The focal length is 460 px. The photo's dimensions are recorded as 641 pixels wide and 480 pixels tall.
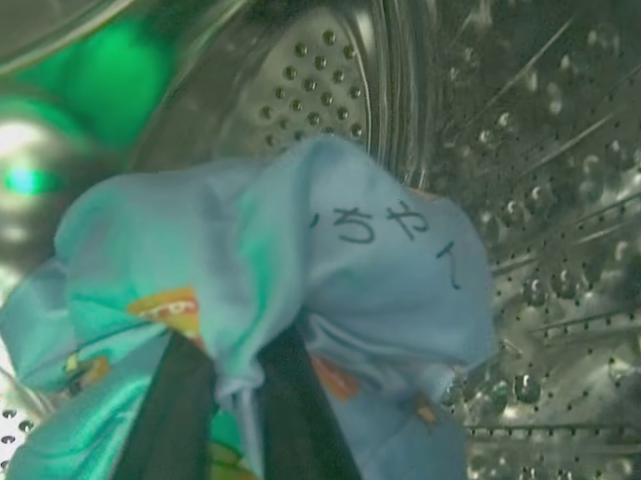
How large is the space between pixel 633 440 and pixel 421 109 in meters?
0.198

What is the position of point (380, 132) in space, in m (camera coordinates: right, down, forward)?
(0.040, -0.073, 0.314)

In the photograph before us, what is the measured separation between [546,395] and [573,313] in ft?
0.142

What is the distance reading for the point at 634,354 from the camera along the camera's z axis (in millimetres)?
211

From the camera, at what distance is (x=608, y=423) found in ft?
0.717

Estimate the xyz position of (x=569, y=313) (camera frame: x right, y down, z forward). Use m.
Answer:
(0.117, 0.034, 0.238)

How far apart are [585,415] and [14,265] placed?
310mm

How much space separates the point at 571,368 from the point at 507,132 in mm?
120

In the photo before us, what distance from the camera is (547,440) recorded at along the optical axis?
24.2 centimetres

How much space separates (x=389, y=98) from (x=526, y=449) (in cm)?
21.2

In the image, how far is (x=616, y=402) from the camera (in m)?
0.217

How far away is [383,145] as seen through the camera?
0.315 metres

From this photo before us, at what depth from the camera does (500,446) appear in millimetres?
262

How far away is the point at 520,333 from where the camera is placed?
261mm

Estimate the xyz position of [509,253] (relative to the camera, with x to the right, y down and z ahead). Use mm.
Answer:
(101, 7, 265)

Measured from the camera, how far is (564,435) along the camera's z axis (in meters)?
0.235

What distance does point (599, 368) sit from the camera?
0.224 metres
